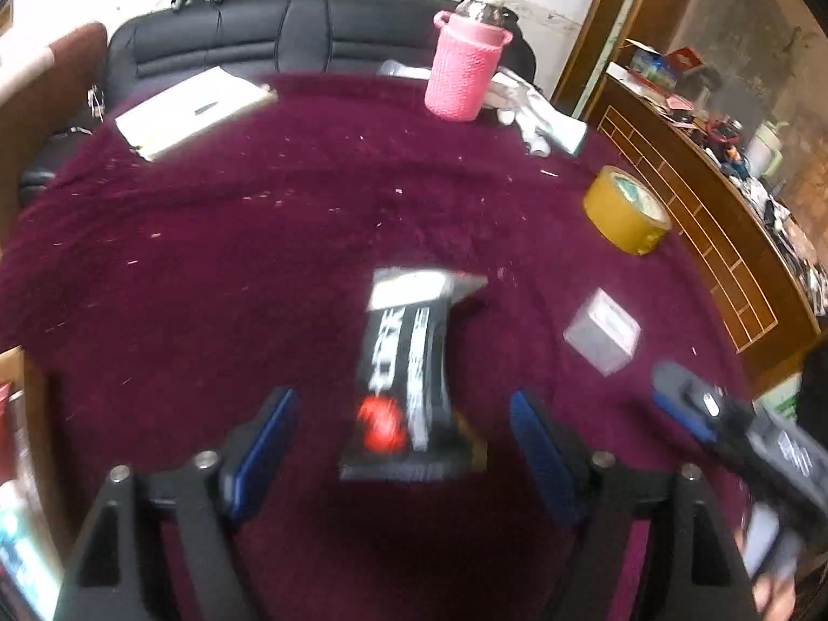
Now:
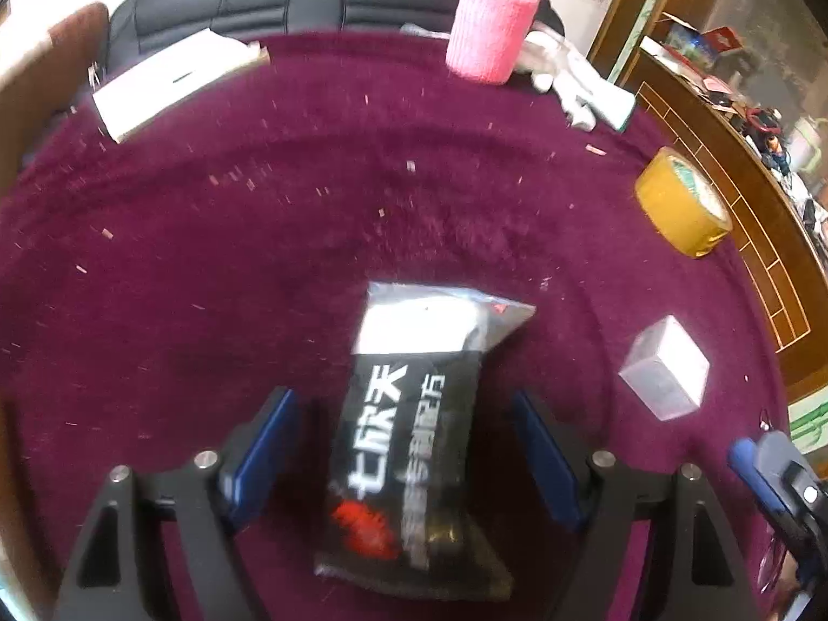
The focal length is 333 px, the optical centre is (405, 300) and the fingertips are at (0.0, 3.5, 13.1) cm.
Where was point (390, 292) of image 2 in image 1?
[389, 274]
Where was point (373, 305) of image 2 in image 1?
[376, 285]
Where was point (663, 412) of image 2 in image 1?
[603, 364]
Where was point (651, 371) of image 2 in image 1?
[589, 332]
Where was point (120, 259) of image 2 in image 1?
[164, 257]
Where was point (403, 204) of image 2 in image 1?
[395, 219]
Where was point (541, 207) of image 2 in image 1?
[500, 219]
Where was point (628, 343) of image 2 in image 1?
[571, 314]
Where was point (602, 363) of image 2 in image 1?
[549, 330]
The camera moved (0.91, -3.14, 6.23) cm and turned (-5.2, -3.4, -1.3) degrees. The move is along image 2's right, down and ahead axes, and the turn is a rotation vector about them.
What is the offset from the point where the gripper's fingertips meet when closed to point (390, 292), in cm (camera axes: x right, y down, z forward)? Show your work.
Same point in image 1: (389, 274)
Lens distortion: small
Corrected for the turn = (389, 274) rotated by (5.2, 3.4, 1.3) degrees = (410, 243)
Parallax in y = 243 - 292 = -49 px
Pixels from centre = 243 - 300 = -57 px
Depth = (focal length * move down - pixels from centre * move ahead) / parallax = (333 * (-3.14) - (-57) * 6.23) / (-49) = (-1045.62 - (-355.11)) / (-49) = -690.51 / (-49) = 14.1 cm
Right of the camera = (x - centre x) * depth / focal length = (390 - 405) * 14.1 / 333 = -0.6 cm
Down from the camera = (y - centre y) * depth / focal length = (292 - 300) * 14.1 / 333 = -0.3 cm
From the fingertips = (right, down, depth) - fingertips = (-0.6, -0.3, 14.1) - (0.0, 3.5, 13.1) = (-0.6, -3.8, 1.0) cm
Between the fingers? no
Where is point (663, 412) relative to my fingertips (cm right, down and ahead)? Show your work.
Same point in image 1: (603, 364)
Lens distortion: too large to triangulate
Estimated depth ~ 14.4 cm
Right of the camera ~ 15.3 cm
Down from the camera ~ 6.6 cm
From the fingertips = (right, down, depth) - fingertips = (15.3, 6.6, 14.4) - (0.0, 3.5, 13.1) = (15.3, 3.1, 1.3) cm
Between the fingers? no
